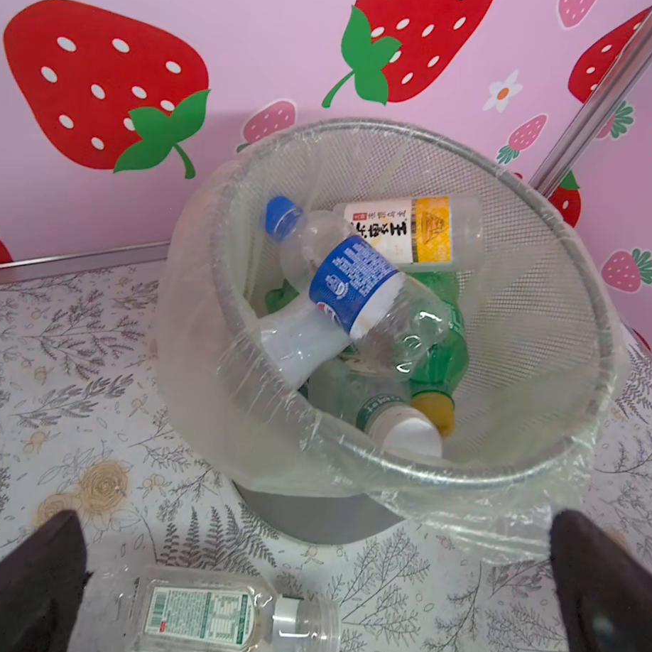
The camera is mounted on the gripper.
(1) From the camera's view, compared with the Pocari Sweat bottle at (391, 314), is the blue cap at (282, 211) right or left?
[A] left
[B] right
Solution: [A]
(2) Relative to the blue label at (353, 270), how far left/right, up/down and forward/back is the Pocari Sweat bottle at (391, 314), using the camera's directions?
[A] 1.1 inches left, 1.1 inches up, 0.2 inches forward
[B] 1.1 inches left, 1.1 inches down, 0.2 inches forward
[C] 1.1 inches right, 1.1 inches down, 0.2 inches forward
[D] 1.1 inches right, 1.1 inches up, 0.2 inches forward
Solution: [C]
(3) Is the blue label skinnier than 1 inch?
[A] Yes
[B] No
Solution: [B]
